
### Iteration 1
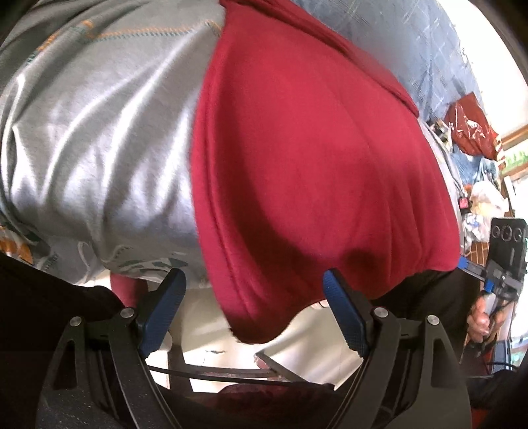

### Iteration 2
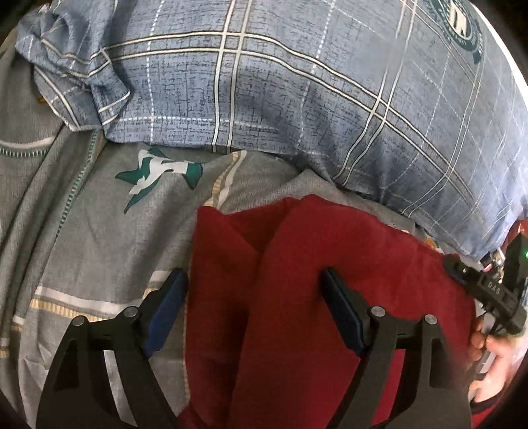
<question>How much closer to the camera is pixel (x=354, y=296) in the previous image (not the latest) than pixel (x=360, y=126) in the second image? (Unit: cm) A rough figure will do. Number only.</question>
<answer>8</answer>
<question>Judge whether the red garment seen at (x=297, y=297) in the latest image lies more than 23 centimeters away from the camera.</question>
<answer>no</answer>
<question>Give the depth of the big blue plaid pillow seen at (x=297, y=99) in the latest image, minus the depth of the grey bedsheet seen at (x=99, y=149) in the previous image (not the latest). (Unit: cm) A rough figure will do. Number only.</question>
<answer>8</answer>
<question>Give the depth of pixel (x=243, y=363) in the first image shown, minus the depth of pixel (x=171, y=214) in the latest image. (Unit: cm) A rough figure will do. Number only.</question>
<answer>28</answer>
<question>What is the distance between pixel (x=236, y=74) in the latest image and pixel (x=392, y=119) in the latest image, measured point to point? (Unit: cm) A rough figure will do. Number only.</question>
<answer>16</answer>
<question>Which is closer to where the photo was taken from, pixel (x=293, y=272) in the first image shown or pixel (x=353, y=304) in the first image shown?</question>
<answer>pixel (x=353, y=304) in the first image shown</answer>
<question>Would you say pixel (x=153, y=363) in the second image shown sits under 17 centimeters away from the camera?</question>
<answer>yes</answer>
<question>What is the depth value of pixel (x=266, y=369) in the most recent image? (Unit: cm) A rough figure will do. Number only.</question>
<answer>8</answer>
